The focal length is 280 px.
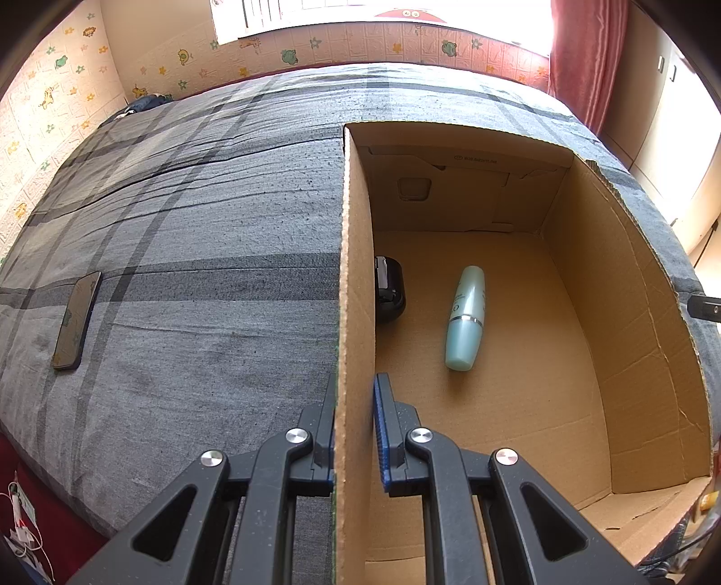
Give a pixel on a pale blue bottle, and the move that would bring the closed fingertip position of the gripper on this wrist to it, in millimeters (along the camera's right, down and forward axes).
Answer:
(467, 317), offset (78, -30, 53)

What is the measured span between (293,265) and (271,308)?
0.158 ft

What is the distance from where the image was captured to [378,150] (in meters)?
0.194

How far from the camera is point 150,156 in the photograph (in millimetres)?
444

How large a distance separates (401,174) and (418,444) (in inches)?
8.28

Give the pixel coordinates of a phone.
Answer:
[77,322]

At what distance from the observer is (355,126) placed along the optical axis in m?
0.177

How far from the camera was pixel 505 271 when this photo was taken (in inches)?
9.14

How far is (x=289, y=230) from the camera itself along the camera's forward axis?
0.273m

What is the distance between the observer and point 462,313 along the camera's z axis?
187 mm

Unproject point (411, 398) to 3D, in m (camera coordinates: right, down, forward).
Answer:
(0.038, 0.060, 0.182)

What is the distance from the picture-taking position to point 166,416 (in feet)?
0.573

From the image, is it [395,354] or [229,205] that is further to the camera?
[229,205]

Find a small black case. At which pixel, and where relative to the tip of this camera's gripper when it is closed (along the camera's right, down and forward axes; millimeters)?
(389, 288), offset (23, -51, 63)

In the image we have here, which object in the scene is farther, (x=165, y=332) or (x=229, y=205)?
(x=229, y=205)

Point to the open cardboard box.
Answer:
(356, 288)

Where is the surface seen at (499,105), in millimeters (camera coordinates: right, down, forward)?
(353, -506, 473)

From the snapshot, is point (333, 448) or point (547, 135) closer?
point (333, 448)

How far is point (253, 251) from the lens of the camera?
263 mm

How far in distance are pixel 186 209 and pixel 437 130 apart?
1.092ft

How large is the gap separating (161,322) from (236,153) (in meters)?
0.330
